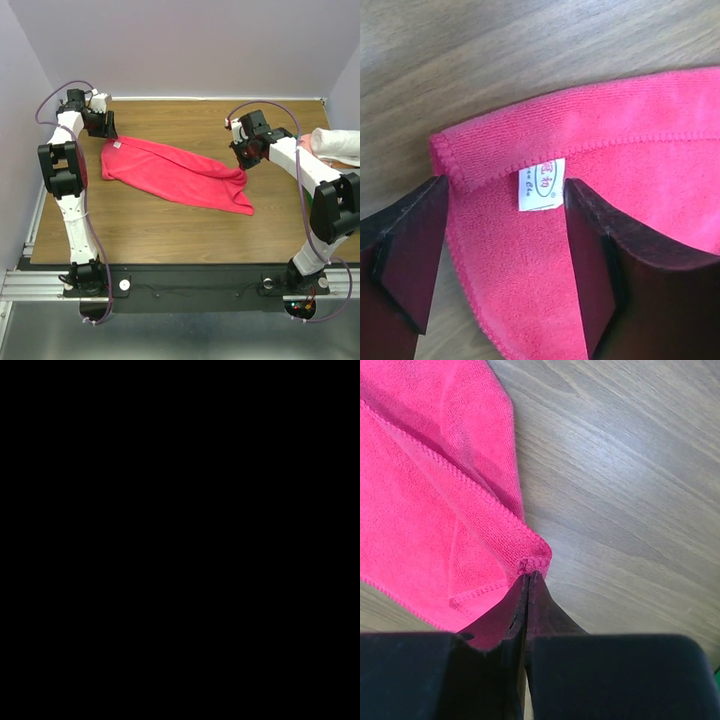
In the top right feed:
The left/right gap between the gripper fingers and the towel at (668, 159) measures 8.7cm to the right.
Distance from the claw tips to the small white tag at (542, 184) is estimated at 3.6cm.
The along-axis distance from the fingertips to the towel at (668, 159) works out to 3.9cm.
